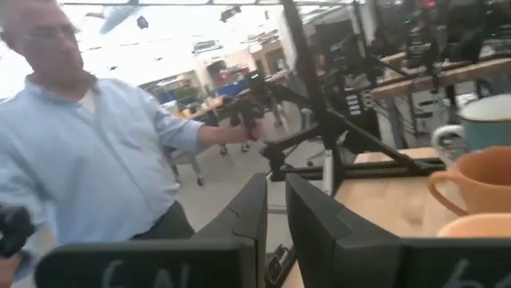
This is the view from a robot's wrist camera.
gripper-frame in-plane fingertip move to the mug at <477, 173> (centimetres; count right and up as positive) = (23.2, -7.2)
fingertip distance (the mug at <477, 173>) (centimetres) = 29.0
